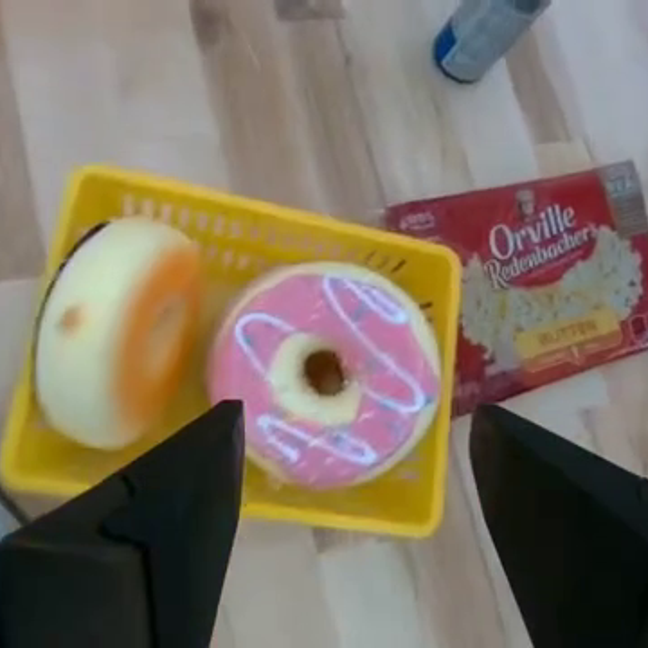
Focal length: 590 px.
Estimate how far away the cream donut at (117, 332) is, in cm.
19.5
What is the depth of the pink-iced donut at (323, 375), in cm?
20.8
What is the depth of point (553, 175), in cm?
33.3
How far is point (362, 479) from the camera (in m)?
0.202
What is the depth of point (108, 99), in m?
0.274
